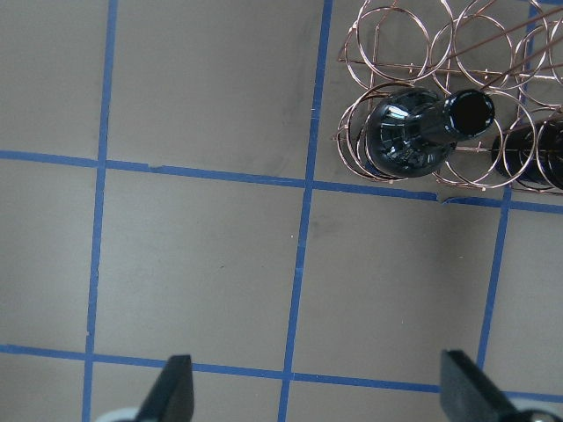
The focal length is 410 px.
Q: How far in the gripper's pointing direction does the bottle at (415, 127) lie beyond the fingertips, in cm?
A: Approximately 12.9 cm.
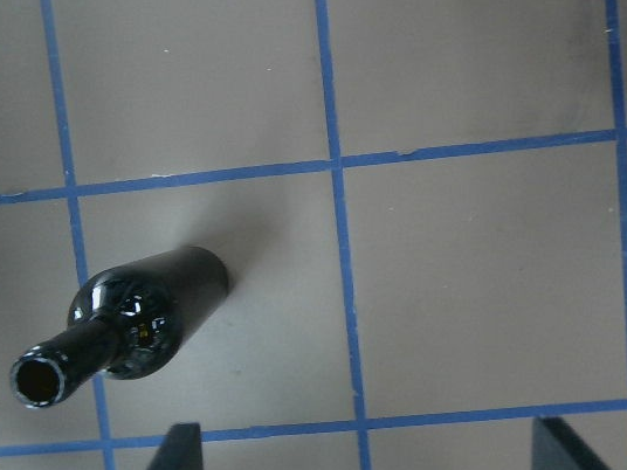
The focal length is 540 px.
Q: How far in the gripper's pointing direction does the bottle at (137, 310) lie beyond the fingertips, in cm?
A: Approximately 16.5 cm.
